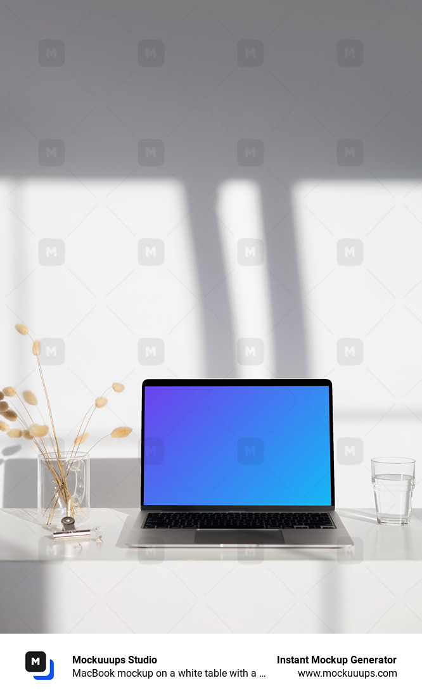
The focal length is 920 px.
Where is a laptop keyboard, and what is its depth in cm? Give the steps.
Pixel: (239, 521)
Edges: (146, 519), (331, 521)
Size in the image = √((331 - 146)² + (521 - 519)²) = 185 px
True size ≈ 27.5 cm
Distance = focal length · true size / size in the image = 920 · 27.5 / 185 = 136.8 cm
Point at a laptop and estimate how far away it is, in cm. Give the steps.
Pixel: (237, 465)
Edges: (140, 460), (333, 469)
Size in the image = √((333 - 140)² + (469 - 460)²) = 193 px
True size ≈ 29.8 cm
Distance = focal length · true size / size in the image = 920 · 29.8 / 193 = 142.1 cm
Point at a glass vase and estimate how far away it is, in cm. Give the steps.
Pixel: (63, 487)
Edges: (59, 525), (66, 453)
Size in the image = √((66 - 59)² + (525 - 453)²) = 72 px
True size ≈ 11.0 cm
Distance = focal length · true size / size in the image = 920 · 11.0 / 72 = 140.6 cm
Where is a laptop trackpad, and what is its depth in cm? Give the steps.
Pixel: (239, 537)
Edges: (194, 537), (282, 537)
Size in the image = 282 - 194 = 88 px
True size ≈ 12.4 cm
Distance = focal length · true size / size in the image = 920 · 12.4 / 88 = 129.6 cm
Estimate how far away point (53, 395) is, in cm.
154.6
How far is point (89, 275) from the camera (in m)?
1.547
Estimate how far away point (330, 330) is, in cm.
154.6
